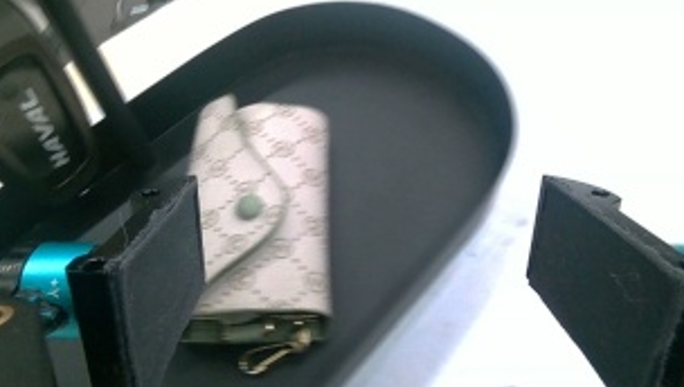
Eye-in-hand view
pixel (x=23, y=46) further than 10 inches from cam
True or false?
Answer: false
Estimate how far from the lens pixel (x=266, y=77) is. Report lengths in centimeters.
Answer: 27.0 centimeters
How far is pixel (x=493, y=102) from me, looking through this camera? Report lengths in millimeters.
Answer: 232 millimeters
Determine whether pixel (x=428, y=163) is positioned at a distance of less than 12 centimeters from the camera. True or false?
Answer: false
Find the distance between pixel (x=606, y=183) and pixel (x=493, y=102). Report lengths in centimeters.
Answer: 6.5 centimeters
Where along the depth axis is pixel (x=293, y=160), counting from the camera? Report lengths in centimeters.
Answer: 20.7 centimeters
